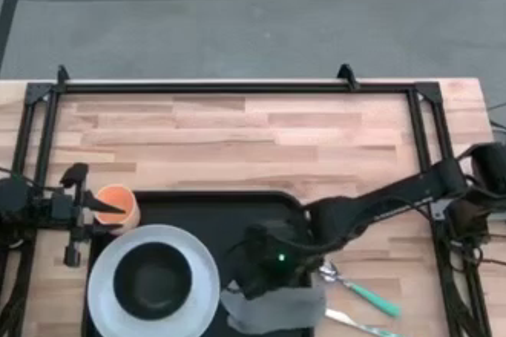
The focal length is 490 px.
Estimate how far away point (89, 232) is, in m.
0.876
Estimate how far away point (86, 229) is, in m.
0.871
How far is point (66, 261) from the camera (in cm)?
84.6
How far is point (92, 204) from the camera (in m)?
0.890
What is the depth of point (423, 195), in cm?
67.8
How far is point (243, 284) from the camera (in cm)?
82.6
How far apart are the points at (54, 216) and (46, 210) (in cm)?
6.4
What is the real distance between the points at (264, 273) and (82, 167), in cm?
38.0
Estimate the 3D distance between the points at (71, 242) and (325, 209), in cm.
45.6
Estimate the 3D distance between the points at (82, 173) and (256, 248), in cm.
35.3
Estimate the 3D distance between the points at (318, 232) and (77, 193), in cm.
44.6
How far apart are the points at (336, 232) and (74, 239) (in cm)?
45.7
